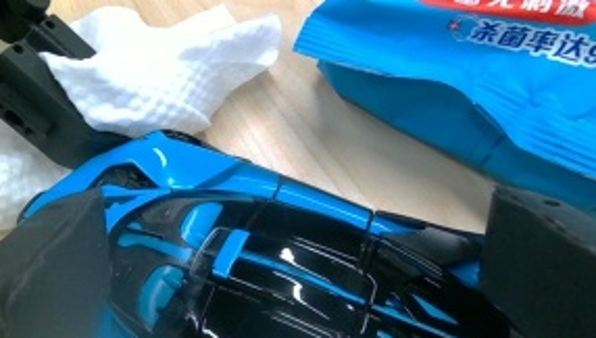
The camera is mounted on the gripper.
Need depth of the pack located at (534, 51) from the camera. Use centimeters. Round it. roughly 13 centimeters
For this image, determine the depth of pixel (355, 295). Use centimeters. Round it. roughly 9 centimeters
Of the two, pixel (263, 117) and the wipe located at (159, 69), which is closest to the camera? the wipe located at (159, 69)
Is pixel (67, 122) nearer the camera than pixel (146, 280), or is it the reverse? pixel (146, 280)
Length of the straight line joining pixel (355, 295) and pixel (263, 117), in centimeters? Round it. roughly 9 centimeters
